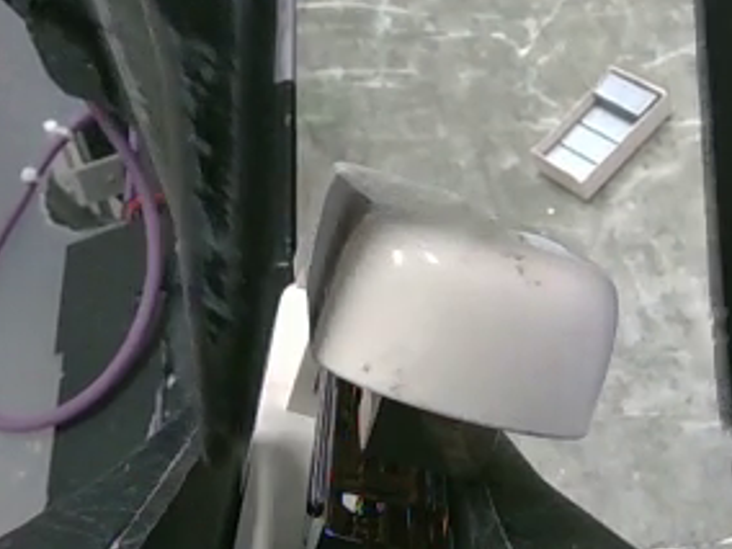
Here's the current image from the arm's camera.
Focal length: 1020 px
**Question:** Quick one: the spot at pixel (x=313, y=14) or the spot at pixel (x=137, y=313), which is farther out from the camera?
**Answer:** The spot at pixel (x=313, y=14) is deeper.

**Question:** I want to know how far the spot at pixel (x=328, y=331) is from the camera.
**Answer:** 9.6 centimeters.

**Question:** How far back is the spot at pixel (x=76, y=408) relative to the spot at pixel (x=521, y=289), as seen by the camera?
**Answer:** Around 36.8 centimeters, I think.

